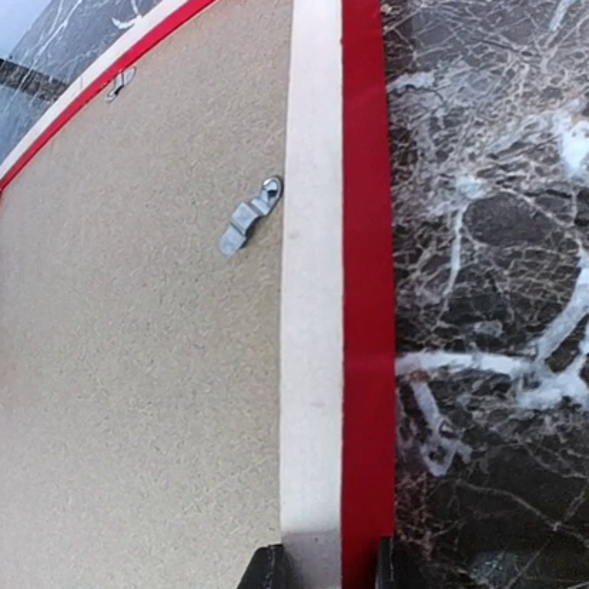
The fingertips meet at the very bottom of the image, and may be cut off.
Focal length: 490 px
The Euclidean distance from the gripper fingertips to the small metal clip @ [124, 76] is 221mm.
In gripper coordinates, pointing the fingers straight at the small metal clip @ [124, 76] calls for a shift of 99mm to the left and 106mm up.
